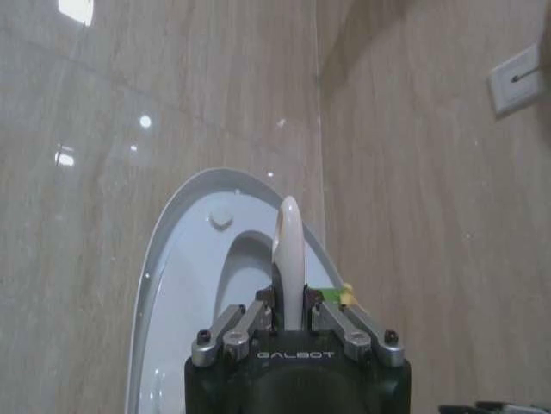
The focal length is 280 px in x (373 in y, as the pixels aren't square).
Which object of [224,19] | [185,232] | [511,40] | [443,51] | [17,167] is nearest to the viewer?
[185,232]

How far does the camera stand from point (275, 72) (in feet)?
3.352

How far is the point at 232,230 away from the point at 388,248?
1.740 ft

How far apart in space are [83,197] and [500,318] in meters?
0.874

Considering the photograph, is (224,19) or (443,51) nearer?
(443,51)

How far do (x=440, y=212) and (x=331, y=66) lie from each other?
0.643 metres

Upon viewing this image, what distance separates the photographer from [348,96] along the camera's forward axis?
1.020m

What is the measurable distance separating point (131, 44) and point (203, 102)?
0.668 ft

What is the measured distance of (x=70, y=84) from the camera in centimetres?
59.8

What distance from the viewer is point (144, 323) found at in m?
0.311

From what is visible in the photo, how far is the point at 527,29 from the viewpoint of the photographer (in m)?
0.609

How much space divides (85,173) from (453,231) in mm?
832

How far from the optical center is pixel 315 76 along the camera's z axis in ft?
3.835

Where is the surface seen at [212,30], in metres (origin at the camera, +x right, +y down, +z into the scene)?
(-0.201, -0.428, 0.883)

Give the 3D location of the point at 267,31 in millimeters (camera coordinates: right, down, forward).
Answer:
(-31, -504, 1044)

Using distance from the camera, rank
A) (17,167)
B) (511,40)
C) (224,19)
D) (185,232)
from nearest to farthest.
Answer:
(185,232) → (17,167) → (511,40) → (224,19)

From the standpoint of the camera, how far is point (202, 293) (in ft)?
1.212

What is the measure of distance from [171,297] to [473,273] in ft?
2.093

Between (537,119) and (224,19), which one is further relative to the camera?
(224,19)

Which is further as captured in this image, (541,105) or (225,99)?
(225,99)

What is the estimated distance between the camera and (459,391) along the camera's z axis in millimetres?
608

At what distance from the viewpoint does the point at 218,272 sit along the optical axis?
1.312ft

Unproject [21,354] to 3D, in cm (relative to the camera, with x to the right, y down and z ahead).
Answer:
(-40.9, 17.4, 45.3)
